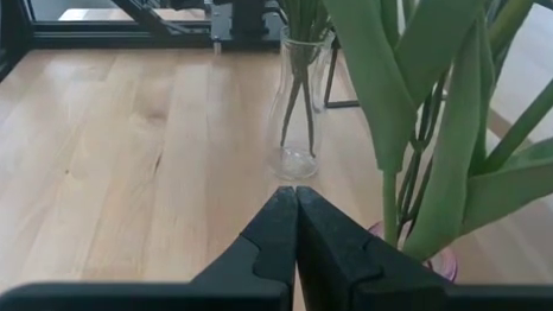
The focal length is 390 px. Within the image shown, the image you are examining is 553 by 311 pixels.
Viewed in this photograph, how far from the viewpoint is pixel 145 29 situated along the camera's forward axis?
0.60 metres

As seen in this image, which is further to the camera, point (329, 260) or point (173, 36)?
point (173, 36)

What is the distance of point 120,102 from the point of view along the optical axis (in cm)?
47.7

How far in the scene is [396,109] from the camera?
0.11 m

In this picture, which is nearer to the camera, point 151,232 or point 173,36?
point 151,232

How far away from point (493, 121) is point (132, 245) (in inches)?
10.85

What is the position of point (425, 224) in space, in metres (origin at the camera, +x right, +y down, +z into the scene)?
(0.052, 0.024, 0.137)

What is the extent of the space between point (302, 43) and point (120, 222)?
21.7cm

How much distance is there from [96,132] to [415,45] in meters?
0.40

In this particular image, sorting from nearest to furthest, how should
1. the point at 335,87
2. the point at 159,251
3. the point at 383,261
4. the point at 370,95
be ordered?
the point at 383,261, the point at 370,95, the point at 159,251, the point at 335,87

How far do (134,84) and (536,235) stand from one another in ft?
1.59

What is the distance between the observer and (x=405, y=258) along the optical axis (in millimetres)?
68

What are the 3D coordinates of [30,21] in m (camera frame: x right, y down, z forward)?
(-0.382, -0.207, 0.569)

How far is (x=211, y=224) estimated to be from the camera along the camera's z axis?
13.21 inches

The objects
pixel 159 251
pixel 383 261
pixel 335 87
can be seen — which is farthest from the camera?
pixel 335 87

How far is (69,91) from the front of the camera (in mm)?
487

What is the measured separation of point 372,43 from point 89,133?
0.40 meters

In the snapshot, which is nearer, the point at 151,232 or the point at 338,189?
the point at 151,232

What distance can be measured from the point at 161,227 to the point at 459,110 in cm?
27.4

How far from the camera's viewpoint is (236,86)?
52.9cm

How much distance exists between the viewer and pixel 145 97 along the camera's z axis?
48.9 centimetres

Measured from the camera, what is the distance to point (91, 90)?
0.49 meters

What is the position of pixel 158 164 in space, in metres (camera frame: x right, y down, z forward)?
(-0.122, 0.009, 0.391)
